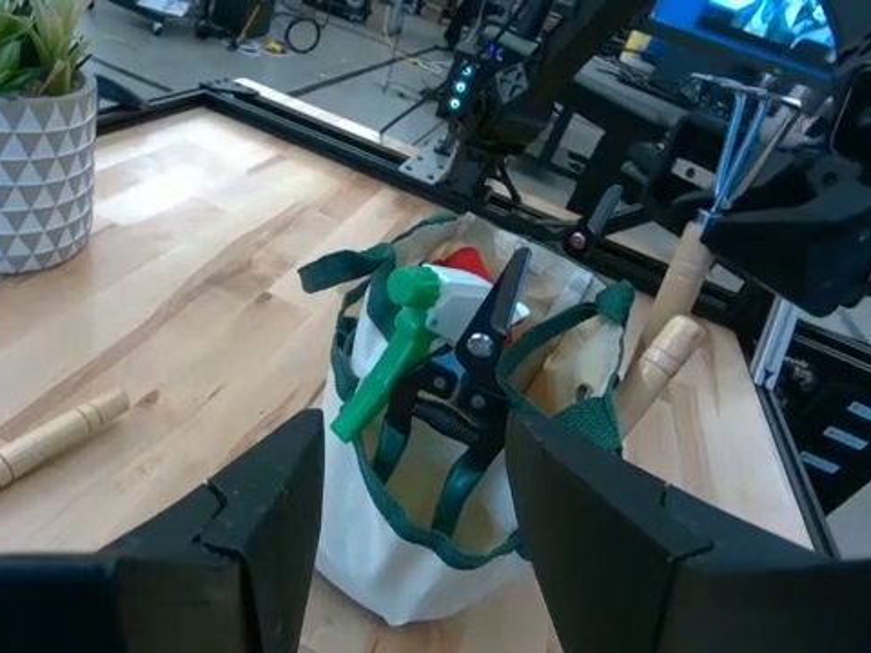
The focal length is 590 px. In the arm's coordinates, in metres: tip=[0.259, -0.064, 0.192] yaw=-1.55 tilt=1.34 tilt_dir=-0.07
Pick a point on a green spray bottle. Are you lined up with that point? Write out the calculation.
Green spray bottle: pixel (392, 345)
Spot straight below the gripper: below the image
Offset right in the image ≈ 0.019 m
Offset up in the image ≈ 0.103 m
Image right, in the arm's axes = (cos(yaw), sin(yaw)) = (cos(-1.55), sin(-1.55)) = (0.021, -1.000)
Image up, in the arm's axes = (-sin(yaw), cos(yaw)) = (1.000, 0.021)
Move = offset right * image right + offset up * image up = 0.019 * (0.021, -1.000) + 0.103 * (1.000, 0.021) = (0.103, -0.017) m
New position = tip + move = (0.259, -0.064) + (0.103, -0.017) = (0.362, -0.081) m
Length of the move = sqrt(0.103^2 + (-0.017)^2) = 0.104 m
Lined up (within 0.02 m)? 0.104 >= 0.02, so no
